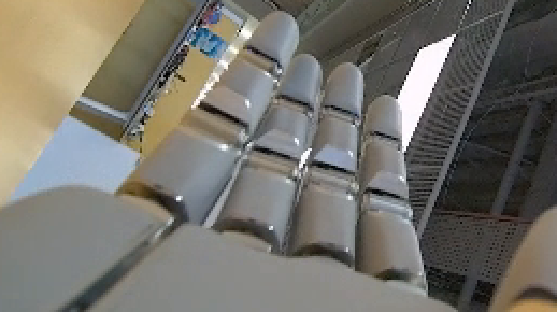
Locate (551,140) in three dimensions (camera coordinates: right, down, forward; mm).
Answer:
(1969, -98, 3081)

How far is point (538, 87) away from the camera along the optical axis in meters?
3.315

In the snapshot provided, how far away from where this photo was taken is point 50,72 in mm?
1270

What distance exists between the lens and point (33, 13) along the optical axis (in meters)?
0.937

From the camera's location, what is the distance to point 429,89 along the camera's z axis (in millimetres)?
3474

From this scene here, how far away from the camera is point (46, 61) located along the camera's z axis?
1.182 metres

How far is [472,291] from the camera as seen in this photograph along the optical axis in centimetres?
264.8

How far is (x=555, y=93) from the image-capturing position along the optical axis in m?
3.034

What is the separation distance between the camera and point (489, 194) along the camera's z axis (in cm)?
344.1

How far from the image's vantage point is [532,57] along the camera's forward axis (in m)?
3.317
